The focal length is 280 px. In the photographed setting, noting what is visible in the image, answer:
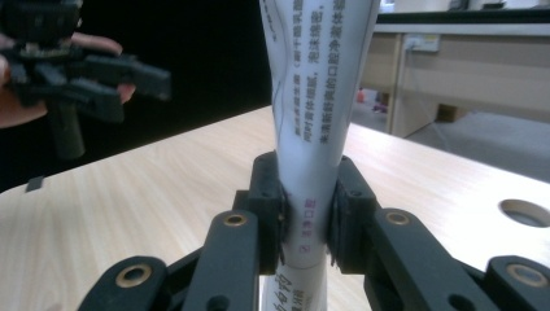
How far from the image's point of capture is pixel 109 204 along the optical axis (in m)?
0.403

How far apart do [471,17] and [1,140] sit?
1371 mm

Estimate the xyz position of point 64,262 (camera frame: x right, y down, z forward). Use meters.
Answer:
(-0.234, 0.118, 0.310)

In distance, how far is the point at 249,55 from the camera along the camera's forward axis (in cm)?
133.9

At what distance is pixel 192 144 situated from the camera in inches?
22.03

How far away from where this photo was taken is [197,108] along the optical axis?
3.905 feet

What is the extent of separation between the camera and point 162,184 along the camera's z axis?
0.437 metres

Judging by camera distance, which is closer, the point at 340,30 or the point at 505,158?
the point at 340,30

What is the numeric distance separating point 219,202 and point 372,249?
1.078 ft

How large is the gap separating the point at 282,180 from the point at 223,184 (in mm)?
351

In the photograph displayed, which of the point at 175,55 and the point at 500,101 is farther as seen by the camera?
the point at 500,101

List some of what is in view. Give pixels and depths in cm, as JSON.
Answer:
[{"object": "white toothpaste tube", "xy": [318, 97], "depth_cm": 6.5}]

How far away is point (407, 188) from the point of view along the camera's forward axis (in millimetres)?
374

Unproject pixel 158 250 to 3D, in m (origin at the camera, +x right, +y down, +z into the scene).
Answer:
(-0.130, 0.106, 0.314)

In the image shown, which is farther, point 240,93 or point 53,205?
point 240,93

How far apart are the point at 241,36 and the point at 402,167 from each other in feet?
3.534

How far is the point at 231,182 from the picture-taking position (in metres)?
0.428

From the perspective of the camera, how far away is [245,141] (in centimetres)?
55.2
